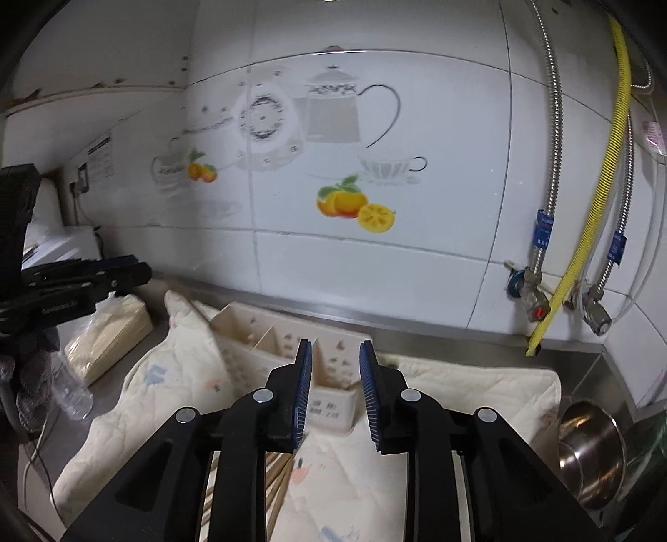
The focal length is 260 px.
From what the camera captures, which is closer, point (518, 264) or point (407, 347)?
point (518, 264)

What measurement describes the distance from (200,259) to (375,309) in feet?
1.04

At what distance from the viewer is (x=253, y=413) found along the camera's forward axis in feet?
0.23

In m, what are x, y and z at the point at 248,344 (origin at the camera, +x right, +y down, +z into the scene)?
(-0.123, 0.089, 0.355)

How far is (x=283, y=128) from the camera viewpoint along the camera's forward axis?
279 millimetres

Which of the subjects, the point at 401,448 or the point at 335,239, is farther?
the point at 335,239

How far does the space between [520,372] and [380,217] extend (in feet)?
1.08

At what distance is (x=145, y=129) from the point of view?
1.049 feet

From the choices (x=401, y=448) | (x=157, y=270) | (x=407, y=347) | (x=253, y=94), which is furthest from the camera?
(x=157, y=270)

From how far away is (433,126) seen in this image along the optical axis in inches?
9.17

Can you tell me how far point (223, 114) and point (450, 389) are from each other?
52.8 centimetres

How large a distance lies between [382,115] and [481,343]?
1.072 ft

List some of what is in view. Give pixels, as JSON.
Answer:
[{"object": "clear bottle", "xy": [71, 392]}, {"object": "steel pot", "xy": [592, 433]}]

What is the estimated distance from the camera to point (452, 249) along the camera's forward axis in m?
0.30

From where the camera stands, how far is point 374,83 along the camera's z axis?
22.5cm

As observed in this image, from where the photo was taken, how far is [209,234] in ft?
1.28

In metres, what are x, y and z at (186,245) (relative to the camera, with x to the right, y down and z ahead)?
(-0.271, -0.070, 0.418)

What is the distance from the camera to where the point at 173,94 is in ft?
0.91
